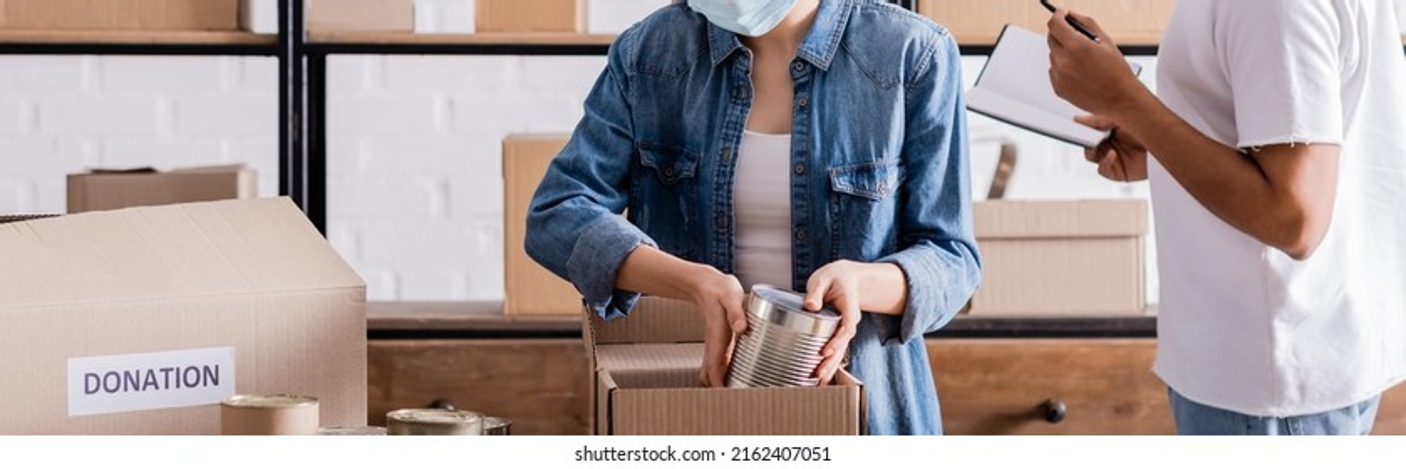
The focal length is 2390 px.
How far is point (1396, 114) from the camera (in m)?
3.28
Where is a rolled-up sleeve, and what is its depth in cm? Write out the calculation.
Position in the image: (934, 201)
Edges: (927, 332), (944, 30)
Size in pixels = sqrt((944 - 927)**2 + (332 - 30)**2) = 302 px
True size ~ 42.0 cm
Depth = focal length * true size / size in pixels = 2390 * 42.0 / 302 = 332.4 cm
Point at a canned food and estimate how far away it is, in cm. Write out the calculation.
Position in the image: (780, 340)
Edges: (744, 386), (805, 309)
Size in pixels = sqrt((805 - 744)**2 + (386 - 309)**2) = 98 px
True size ~ 10.6 cm
Depth = focal length * true size / size in pixels = 2390 * 10.6 / 98 = 258.5 cm
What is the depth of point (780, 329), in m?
2.58
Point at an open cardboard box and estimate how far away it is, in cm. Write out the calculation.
Position in the image: (674, 391)
Edges: (590, 357), (862, 427)
Size in pixels = sqrt((862 - 590)**2 + (427 - 357)**2) = 281 px
True size ~ 29.2 cm
Depth = focal length * true size / size in pixels = 2390 * 29.2 / 281 = 248.4 cm
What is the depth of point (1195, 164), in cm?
315.7
